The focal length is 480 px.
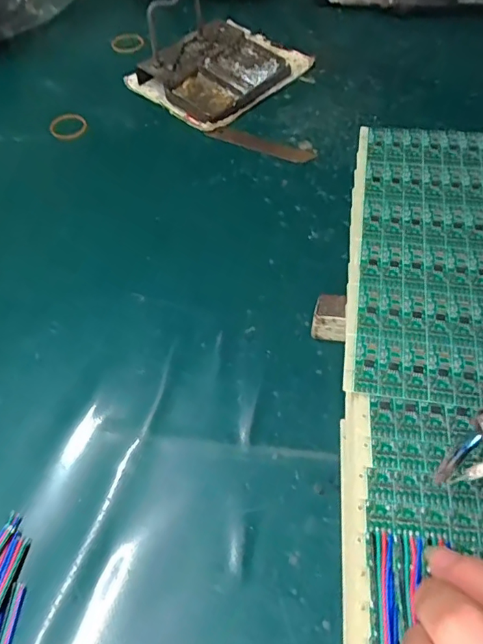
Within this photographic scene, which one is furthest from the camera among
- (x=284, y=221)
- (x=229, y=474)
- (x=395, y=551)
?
(x=284, y=221)

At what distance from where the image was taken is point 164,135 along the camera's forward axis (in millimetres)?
426

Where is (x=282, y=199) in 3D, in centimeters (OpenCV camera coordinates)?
(3.3, -9.7, 38.0)

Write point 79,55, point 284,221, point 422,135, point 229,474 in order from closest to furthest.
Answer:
point 229,474, point 422,135, point 284,221, point 79,55

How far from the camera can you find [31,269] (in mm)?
362

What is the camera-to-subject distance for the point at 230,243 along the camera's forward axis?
14.24 inches

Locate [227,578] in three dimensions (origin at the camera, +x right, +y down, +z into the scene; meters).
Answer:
(-0.007, 0.127, 0.236)

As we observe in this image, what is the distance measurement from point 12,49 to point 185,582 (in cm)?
57.3

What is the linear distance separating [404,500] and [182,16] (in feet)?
1.880

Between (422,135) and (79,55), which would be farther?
(79,55)

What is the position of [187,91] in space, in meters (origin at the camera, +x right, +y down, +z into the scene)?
(-0.050, -0.216, 0.447)

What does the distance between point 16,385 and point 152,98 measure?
30.3 cm

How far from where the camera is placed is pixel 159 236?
1.202ft

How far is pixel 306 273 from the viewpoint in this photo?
0.341 m

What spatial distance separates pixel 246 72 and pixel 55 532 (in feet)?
1.393

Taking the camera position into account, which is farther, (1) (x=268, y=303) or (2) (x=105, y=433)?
(1) (x=268, y=303)

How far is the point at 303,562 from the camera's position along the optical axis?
238 millimetres

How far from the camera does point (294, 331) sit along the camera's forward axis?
312 mm

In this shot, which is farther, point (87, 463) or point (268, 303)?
point (268, 303)

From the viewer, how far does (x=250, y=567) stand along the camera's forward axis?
0.238 m

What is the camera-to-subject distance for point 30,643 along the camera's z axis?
0.225 meters

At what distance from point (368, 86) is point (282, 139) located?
4.34 inches
